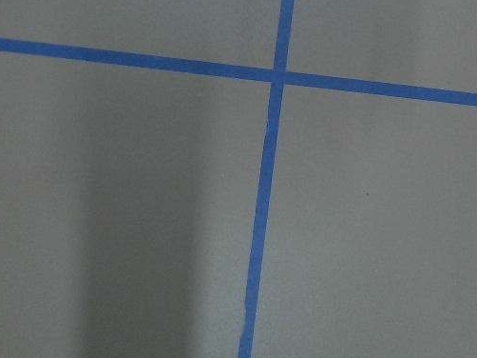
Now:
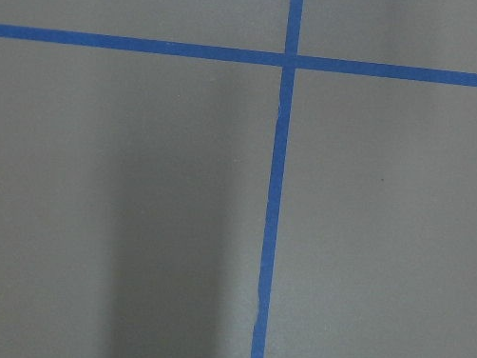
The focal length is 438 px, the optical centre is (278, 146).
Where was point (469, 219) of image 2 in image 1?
[449, 232]
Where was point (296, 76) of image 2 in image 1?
[285, 92]
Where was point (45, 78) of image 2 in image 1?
[27, 90]
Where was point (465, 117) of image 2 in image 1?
[446, 134]
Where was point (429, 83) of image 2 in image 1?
[413, 100]
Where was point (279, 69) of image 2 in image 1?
[268, 84]
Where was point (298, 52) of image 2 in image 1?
[287, 69]
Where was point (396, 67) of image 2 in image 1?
[382, 84]
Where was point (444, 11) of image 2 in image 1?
[428, 31]
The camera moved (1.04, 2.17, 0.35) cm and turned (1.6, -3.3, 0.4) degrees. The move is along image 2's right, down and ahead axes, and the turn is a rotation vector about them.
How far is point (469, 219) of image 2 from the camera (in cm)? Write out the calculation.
Match in image 1: (449, 232)
Lens distortion: small
Corrected for the turn = (449, 232) rotated by (-1.6, 3.3, -0.4) degrees = (481, 246)
Shift in y = 246 - 219 = 27 px
Pixels from centre = 246 - 146 = 100 px
Depth = (focal length * move down - pixels from centre * move ahead) / shift = (438 * 2.17 - 100 * 0.35) / 27 = (950.46 - 35) / 27 = 915.46 / 27 = 33.9 cm
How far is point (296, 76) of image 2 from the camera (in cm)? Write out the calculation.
Match in image 1: (285, 92)
Lens distortion: small
Corrected for the turn = (285, 92) rotated by (-1.6, 3.3, -0.4) degrees = (310, 104)
Shift in y = 104 - 76 = 28 px
Pixels from centre = 104 - 146 = -42 px
Depth = (focal length * move down - pixels from centre * move ahead) / shift = (438 * 2.17 - (-42) * 0.35) / 28 = (950.46 - (-14.7)) / 28 = 965.16 / 28 = 34.5 cm
